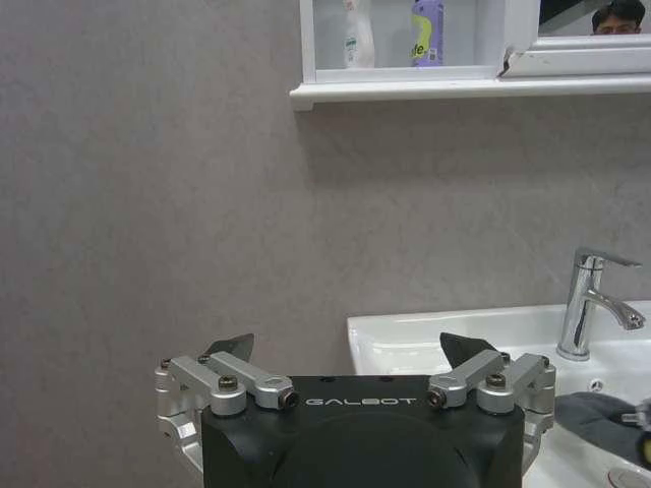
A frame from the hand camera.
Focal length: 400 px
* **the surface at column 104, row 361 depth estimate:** 726 millimetres
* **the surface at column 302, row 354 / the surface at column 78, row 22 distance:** 651 millimetres
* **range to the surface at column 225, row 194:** 675 millimetres
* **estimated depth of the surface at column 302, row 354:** 749 millimetres
